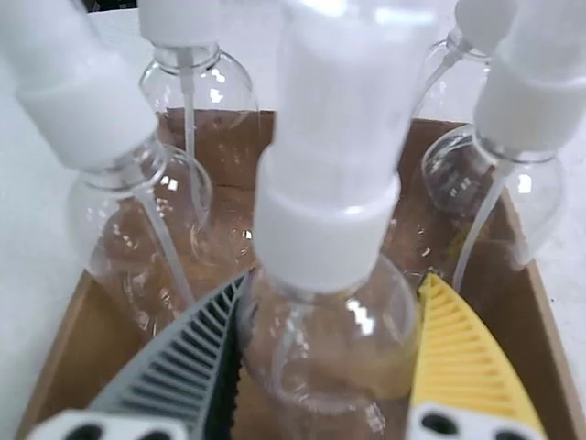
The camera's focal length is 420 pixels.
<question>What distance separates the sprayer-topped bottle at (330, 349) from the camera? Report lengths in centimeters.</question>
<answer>Approx. 8.5cm.</answer>
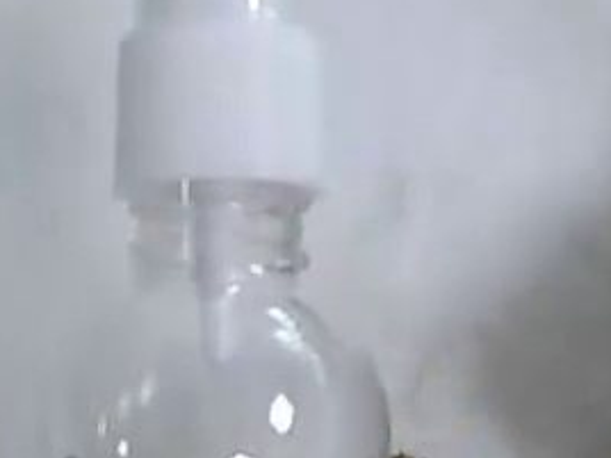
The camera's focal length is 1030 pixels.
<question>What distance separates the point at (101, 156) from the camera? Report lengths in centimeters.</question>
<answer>Approx. 18.4cm.</answer>
